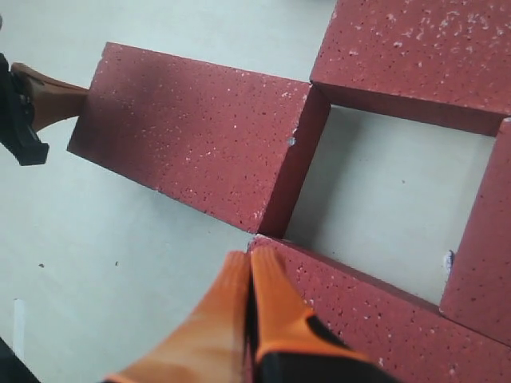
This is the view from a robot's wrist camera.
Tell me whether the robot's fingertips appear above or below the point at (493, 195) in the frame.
Below.
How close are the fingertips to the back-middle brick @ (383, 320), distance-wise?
Approx. 0.147 meters.
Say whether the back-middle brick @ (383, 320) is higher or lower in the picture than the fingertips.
Lower.
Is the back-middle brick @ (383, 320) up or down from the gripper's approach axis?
Down.
